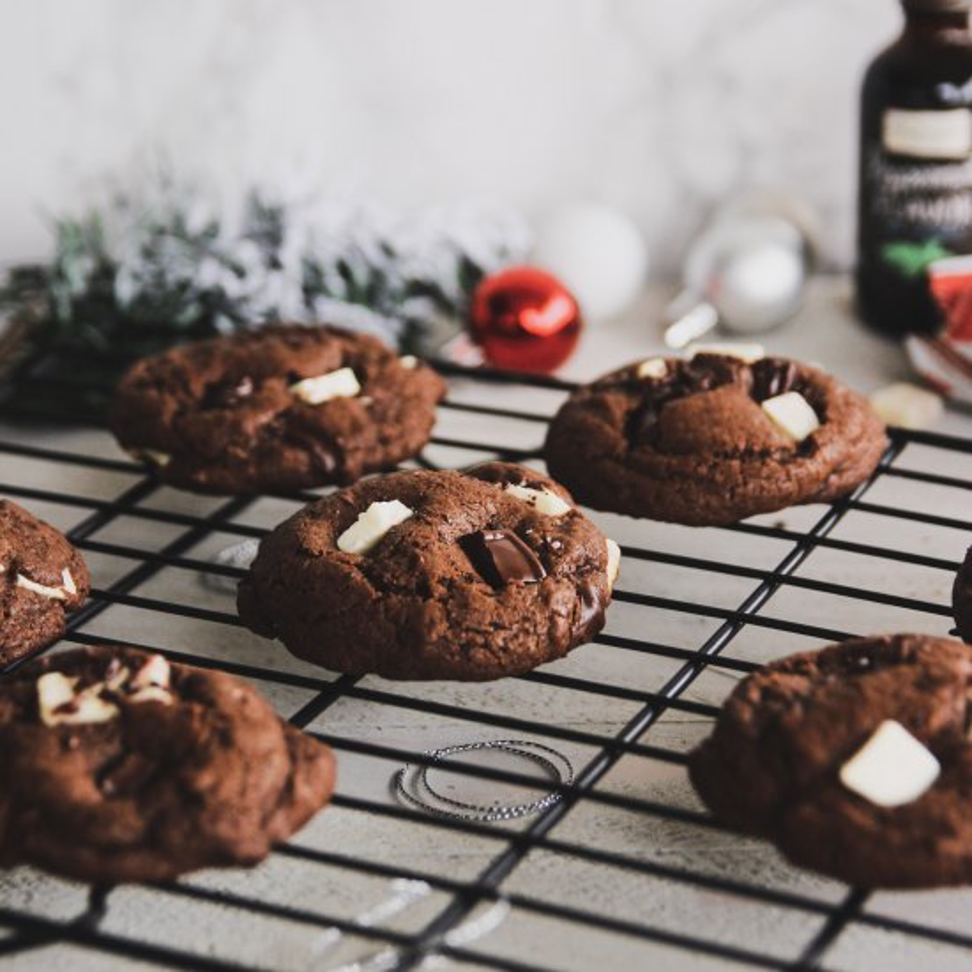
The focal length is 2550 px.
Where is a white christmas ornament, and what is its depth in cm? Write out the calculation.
Location: (594, 257)
Endpoints: (552, 212), (633, 301)
Span in the image = √((633 - 552)² + (301 - 212)²) = 120 px
Actual span ≈ 3.3 cm
Depth = focal length · actual span / span in the image = 2550 · 3.3 / 120 = 70.1 cm
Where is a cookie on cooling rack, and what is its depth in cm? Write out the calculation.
Location: (435, 577)
Endpoints: (241, 587), (615, 562)
Span in the image = √((615 - 241)² + (587 - 562)²) = 375 px
Actual span ≈ 7.5 cm
Depth = focal length · actual span / span in the image = 2550 · 7.5 / 375 = 51.0 cm
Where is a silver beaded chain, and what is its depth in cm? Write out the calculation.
Location: (481, 813)
Endpoints: (394, 792), (573, 771)
Span in the image = √((573 - 394)² + (792 - 771)²) = 180 px
Actual span ≈ 3.6 cm
Depth = focal length · actual span / span in the image = 2550 · 3.6 / 180 = 51.0 cm
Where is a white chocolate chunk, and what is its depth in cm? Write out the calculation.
Location: (891, 767)
Endpoints: (840, 776), (935, 759)
Span in the image = √((935 - 840)² + (776 - 759)²) = 97 px
Actual span ≈ 1.7 cm
Depth = focal length · actual span / span in the image = 2550 · 1.7 / 97 = 44.7 cm
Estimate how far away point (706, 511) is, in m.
0.547
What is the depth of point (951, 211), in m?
0.671
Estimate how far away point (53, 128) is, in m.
0.729
